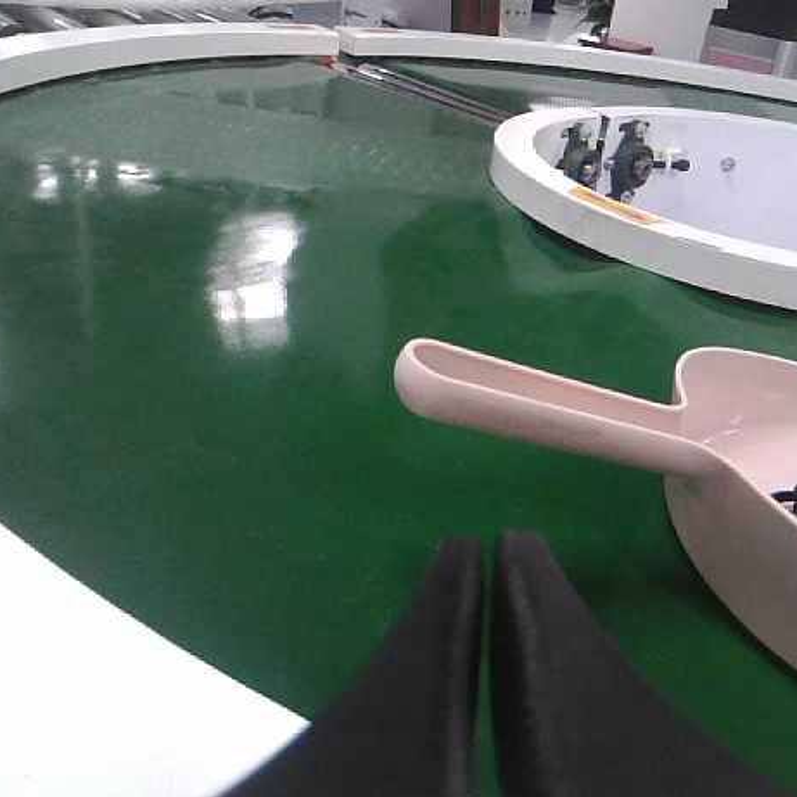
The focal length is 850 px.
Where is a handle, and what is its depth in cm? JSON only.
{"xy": [452, 384], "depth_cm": 27.7}
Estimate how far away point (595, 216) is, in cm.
66.8
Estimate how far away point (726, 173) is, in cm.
114.1
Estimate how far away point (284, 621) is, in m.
0.298
